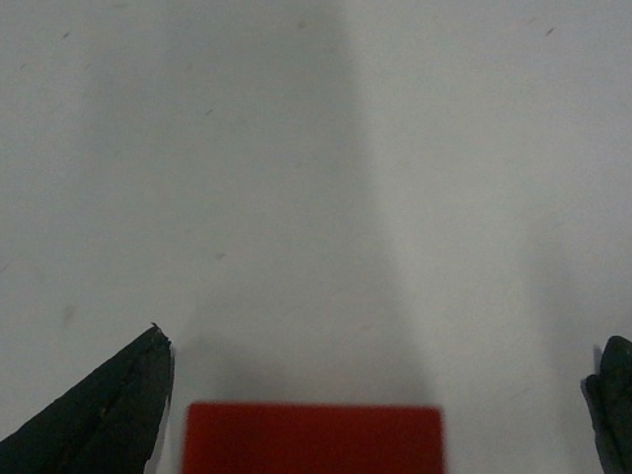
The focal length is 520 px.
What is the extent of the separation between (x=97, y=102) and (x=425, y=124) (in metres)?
0.079

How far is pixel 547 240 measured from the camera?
109 mm

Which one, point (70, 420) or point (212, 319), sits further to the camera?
point (212, 319)

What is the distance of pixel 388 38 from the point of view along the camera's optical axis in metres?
0.130

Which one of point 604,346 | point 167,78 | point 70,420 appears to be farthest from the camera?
point 167,78

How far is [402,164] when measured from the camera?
0.120m

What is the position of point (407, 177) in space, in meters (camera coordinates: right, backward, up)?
(0.021, -0.119, 0.014)

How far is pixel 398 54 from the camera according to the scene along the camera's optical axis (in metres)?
0.129

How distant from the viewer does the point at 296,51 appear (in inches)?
5.17

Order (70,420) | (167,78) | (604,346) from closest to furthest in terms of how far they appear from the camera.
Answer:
1. (70,420)
2. (604,346)
3. (167,78)

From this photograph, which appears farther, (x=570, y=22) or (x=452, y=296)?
(x=570, y=22)

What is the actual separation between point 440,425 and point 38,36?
13.7cm

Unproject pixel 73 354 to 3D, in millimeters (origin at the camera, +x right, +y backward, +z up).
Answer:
(-48, -106, -24)

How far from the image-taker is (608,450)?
3.64 inches

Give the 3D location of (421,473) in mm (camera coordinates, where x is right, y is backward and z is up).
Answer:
(17, -81, -37)

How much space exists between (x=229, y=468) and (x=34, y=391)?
48mm

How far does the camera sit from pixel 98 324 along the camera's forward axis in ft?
0.354

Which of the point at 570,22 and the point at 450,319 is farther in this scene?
the point at 570,22

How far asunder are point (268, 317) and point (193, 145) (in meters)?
0.045

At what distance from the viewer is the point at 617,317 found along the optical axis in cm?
10.2

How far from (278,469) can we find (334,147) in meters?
0.070

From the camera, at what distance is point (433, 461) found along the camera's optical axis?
0.277 feet
